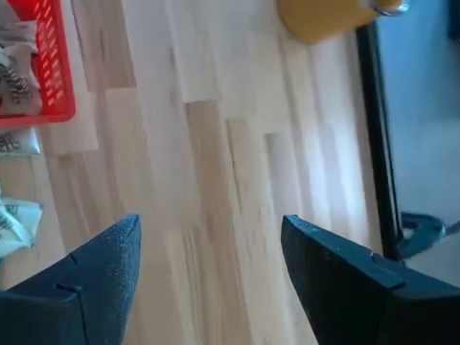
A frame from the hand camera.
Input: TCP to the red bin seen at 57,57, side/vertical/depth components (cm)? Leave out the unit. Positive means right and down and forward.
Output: (-9.9, -5.5, 12.8)
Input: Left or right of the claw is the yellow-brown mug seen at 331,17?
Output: right
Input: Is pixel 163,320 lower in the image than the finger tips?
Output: yes
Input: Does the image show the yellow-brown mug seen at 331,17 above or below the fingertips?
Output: above
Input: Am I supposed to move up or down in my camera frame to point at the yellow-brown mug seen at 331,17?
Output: up
